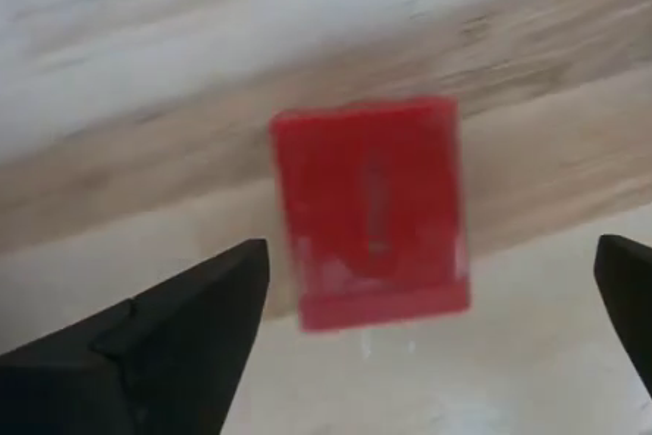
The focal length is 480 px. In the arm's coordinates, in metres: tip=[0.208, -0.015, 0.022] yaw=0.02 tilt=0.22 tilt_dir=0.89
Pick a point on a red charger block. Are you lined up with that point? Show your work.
Red charger block: pixel (367, 156)
Where the gripper would land: (423, 234)
Gap right in the picture ~ -0.015 m
Gap up in the picture ~ 0.021 m
Picture right, in the arm's axes = (cos(yaw), sin(yaw)) = (cos(0.02), sin(0.02)) = (1.000, 0.020)
Picture up, in the arm's axes = (-sin(yaw), cos(yaw)) = (-0.020, 1.000)
Move = gap right * picture right + gap up * picture up = -0.015 * (1.000, 0.020) + 0.021 * (-0.020, 1.000) = (-0.015, 0.021) m
New position = tip + move = (0.208, -0.015) + (-0.015, 0.021) = (0.193, 0.006) m
Length of the move = sqrt((-0.015)**2 + 0.021**2) = 0.026 m
Lined up (within 0.02 m)? 0.026 >= 0.02, so no
